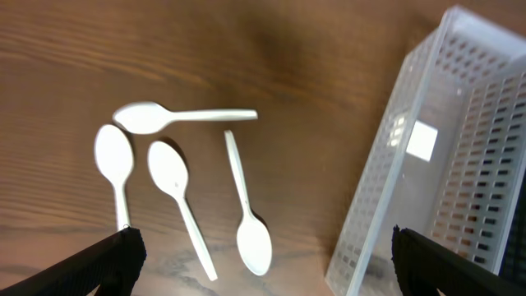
Distance the end effector must still advance to draw even with the white basket near (445,196) (centimeters)? Answer in JSON.
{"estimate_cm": 21.0}
Is the tool tip left of the white spoon near (143,117)? Answer in JSON.
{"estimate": false}
How much left-right adjustment before the fingers are lined up with the white basket near (445,196) (centimeters)? Answer in JSON. Positive means left.
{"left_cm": -23.3}
